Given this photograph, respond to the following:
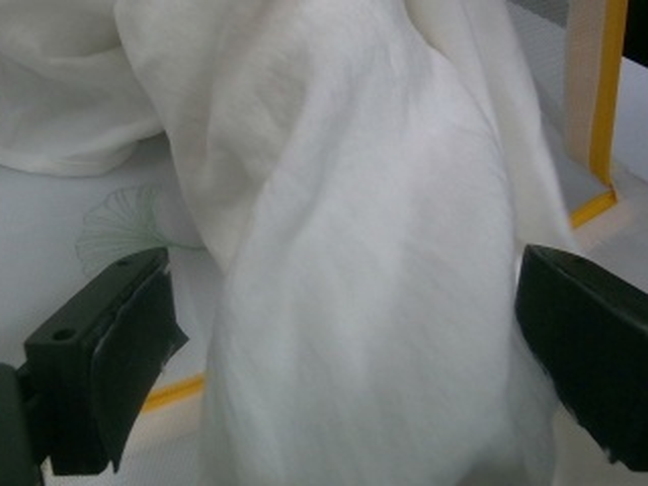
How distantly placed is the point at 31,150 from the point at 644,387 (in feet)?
0.68

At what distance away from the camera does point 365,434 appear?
2.64 inches

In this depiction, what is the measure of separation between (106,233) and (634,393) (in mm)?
161

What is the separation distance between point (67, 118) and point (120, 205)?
0.157ft

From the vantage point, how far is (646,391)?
0.217ft

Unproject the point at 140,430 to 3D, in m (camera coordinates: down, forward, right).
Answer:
(0.054, 0.125, -0.053)

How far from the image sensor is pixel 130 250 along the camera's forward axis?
0.521 feet

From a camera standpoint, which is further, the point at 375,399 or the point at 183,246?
the point at 183,246

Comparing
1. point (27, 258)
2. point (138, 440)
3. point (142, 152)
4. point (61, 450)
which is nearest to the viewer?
point (61, 450)

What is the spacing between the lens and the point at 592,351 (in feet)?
0.25

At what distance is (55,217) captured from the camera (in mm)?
161

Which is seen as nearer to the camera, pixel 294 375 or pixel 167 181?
pixel 294 375

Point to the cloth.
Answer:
(359, 203)

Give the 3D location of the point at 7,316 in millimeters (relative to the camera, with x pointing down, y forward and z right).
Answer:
(24, 137, -103)

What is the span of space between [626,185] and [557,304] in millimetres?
189

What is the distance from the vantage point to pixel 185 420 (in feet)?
0.42

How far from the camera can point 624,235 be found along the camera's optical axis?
8.29 inches

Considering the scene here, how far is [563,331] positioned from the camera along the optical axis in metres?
0.08
